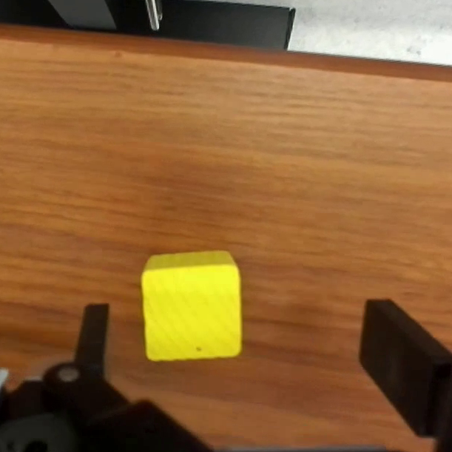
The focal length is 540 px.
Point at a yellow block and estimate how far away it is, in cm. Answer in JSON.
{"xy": [190, 280], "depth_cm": 17.7}
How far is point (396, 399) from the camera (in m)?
0.146
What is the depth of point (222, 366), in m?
0.211
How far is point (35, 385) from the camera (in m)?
0.123
